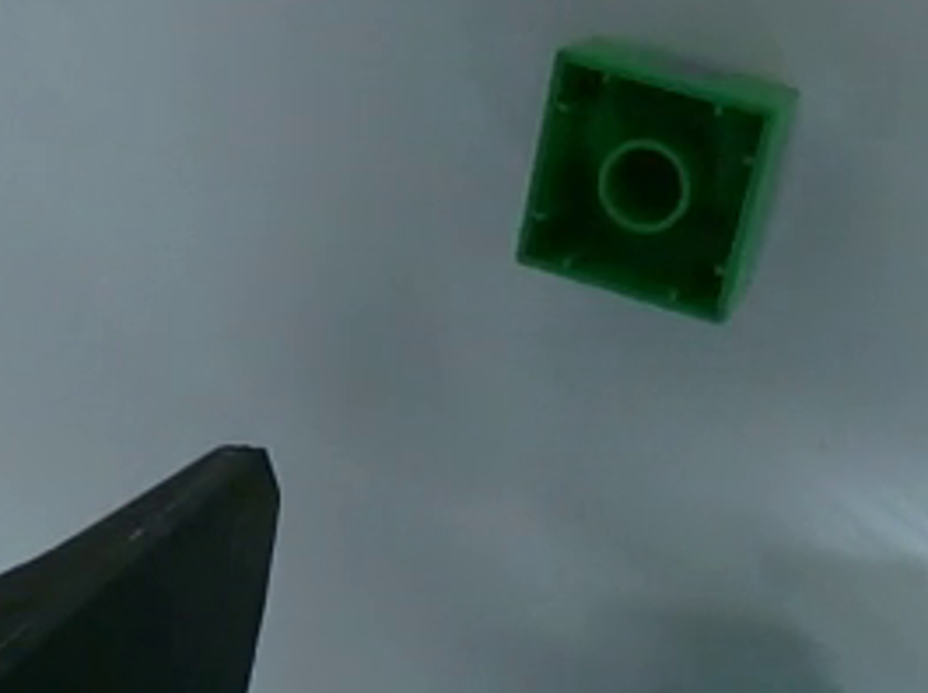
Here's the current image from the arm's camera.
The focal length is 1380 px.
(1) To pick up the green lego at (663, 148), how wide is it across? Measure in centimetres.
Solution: 3.3
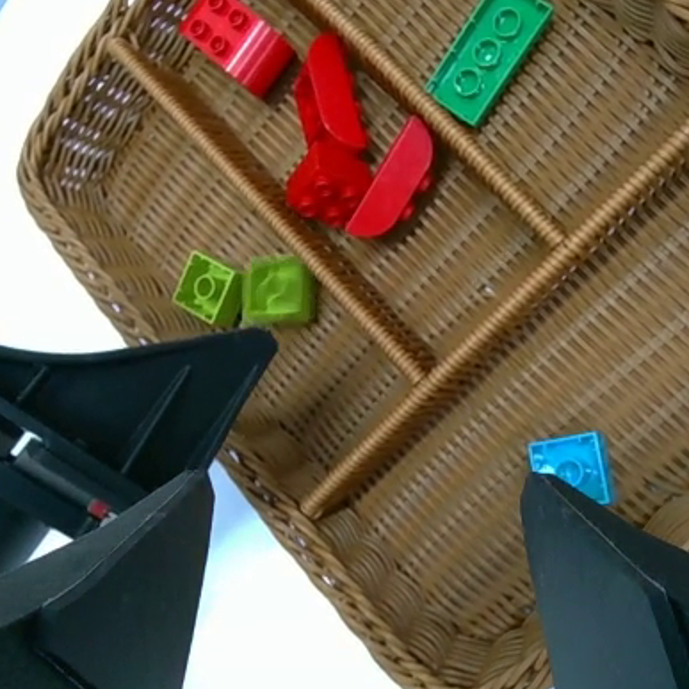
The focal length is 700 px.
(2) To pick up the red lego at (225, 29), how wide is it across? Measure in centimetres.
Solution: 3.2
